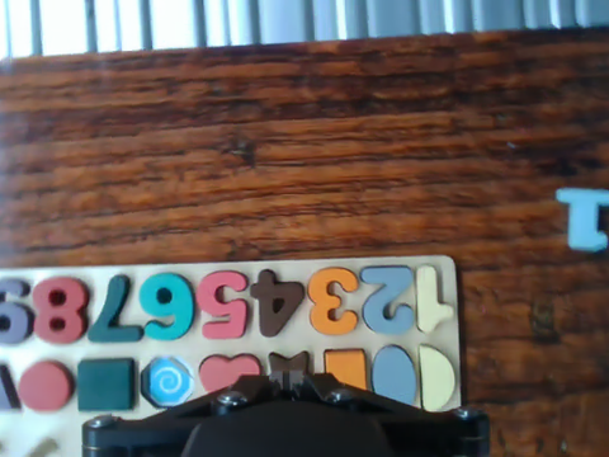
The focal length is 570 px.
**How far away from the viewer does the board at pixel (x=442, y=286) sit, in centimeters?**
About 41.3 centimeters.

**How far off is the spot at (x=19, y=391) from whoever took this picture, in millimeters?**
About 397 millimeters.

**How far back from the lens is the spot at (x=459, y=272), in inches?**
About 16.6 inches.

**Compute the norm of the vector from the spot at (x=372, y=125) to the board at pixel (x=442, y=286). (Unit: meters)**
About 0.127 meters.

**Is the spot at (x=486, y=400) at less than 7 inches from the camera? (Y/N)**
N.

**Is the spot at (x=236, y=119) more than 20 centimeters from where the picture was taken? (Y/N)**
Y.

